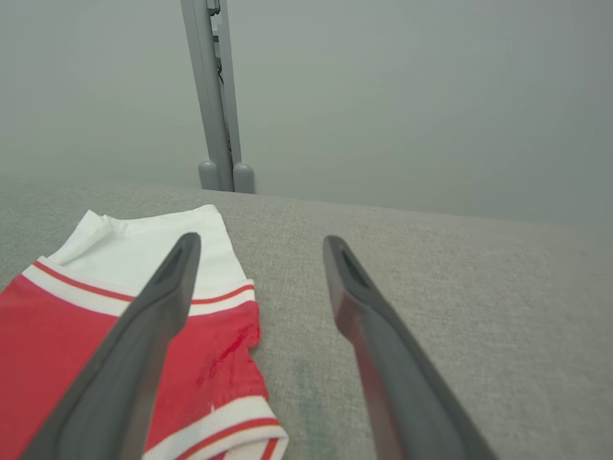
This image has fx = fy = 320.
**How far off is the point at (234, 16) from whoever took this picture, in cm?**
42.0

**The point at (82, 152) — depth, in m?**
0.585

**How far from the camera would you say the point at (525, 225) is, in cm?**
30.4

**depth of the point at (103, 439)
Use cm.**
4.9

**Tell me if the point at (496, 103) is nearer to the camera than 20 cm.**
no

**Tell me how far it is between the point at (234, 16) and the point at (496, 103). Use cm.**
38.3

